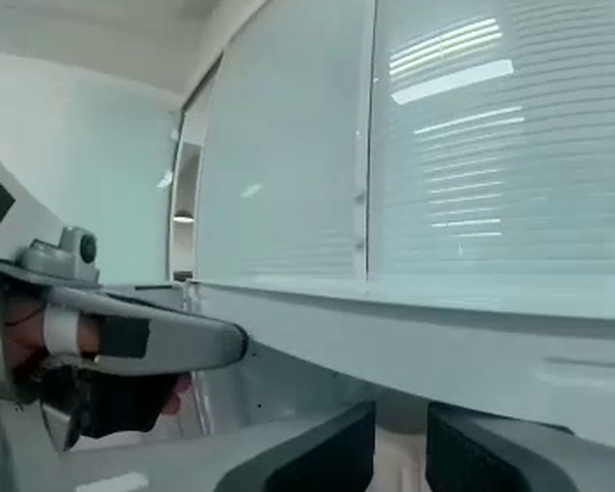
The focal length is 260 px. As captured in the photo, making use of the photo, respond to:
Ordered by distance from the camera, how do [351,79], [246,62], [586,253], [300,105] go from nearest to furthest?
[586,253] < [351,79] < [300,105] < [246,62]

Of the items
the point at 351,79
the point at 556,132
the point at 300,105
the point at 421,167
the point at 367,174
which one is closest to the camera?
the point at 556,132

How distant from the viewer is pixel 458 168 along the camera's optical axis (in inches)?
16.15

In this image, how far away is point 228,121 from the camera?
1.35 meters

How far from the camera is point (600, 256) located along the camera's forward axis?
8.21 inches

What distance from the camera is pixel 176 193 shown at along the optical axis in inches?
97.08

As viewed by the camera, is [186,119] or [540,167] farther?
[186,119]

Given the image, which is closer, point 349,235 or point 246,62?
point 349,235

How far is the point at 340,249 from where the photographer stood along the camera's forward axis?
61.1 cm

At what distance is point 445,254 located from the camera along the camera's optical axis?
41.0 centimetres

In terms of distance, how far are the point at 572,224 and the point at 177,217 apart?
270.3cm

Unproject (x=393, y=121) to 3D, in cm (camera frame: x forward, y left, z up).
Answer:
(53.5, -16.8, 27.5)

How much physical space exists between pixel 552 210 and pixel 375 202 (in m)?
0.34

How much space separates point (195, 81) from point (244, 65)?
1128 millimetres

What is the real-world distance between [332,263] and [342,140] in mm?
302

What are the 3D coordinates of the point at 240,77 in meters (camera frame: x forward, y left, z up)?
(1.340, 0.387, 0.854)

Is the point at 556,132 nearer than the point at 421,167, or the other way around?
the point at 556,132

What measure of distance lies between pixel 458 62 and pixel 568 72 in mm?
219

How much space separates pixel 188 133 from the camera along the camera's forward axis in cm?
242.6

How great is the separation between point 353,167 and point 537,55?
17.35 inches

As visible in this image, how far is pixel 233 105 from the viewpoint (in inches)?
52.49

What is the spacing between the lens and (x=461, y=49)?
424 mm

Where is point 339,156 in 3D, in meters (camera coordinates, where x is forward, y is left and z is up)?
(0.649, -0.069, 0.220)
